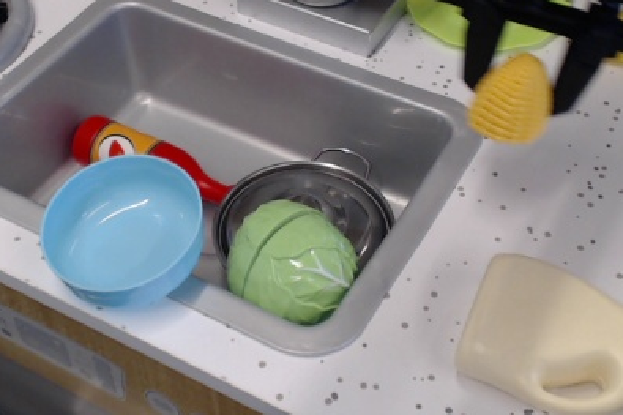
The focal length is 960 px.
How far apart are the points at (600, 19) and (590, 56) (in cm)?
1.6
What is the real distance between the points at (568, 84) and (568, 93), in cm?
0.5
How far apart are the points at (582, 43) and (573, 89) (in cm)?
2.4
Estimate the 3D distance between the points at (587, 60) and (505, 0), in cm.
4.4
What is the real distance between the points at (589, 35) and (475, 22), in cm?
4.8
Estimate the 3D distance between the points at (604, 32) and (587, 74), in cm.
2.2
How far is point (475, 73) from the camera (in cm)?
43.7
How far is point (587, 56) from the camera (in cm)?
41.2
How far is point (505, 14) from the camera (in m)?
0.416
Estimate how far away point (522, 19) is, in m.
0.422
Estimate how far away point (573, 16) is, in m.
0.416
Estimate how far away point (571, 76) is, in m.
0.421
